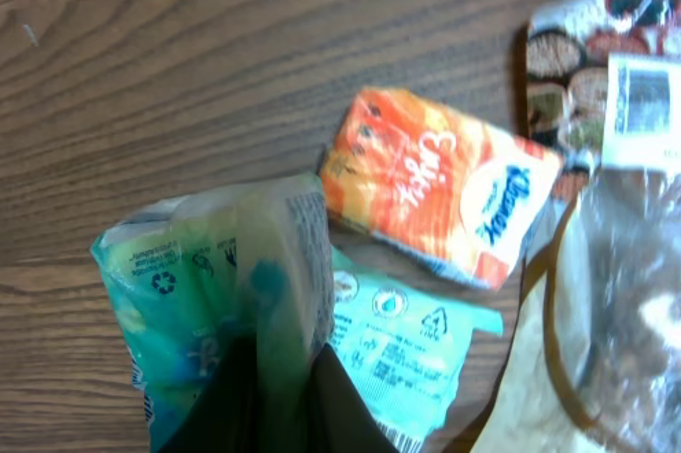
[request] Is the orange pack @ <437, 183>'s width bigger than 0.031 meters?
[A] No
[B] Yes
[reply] [B] Yes
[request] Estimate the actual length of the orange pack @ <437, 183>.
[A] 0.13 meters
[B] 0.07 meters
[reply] [B] 0.07 meters
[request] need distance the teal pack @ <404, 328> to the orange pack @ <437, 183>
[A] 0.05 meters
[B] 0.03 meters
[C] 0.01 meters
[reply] [A] 0.05 meters
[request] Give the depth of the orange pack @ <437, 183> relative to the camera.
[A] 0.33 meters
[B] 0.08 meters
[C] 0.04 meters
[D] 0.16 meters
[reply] [D] 0.16 meters
